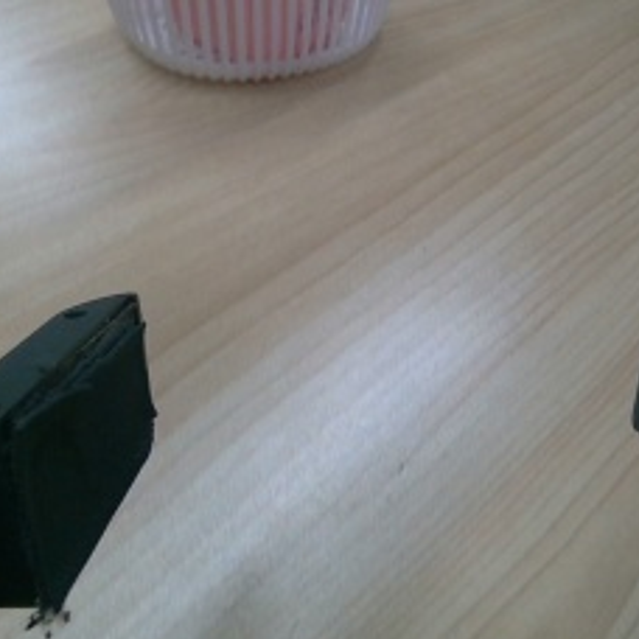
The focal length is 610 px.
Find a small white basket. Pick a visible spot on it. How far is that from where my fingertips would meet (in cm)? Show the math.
Where the fingertips would meet: at (410, 347), depth ≈ 11.2 cm
Small white basket: at (234, 40), depth ≈ 24.4 cm
Forward = object depth − fingertip depth = 24.4 − 11.2 = 13.2 cm
Right of the fingertips ≈ -5.9 cm
Down from the fingertips ≈ -12.1 cm
Total distance = √(forward² + right² + down²) = √(13.2² + (-5.9)² + (-12.1)²) = 18.9 cm
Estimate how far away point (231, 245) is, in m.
0.212
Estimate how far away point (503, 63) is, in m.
0.294
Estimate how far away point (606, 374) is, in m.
0.197
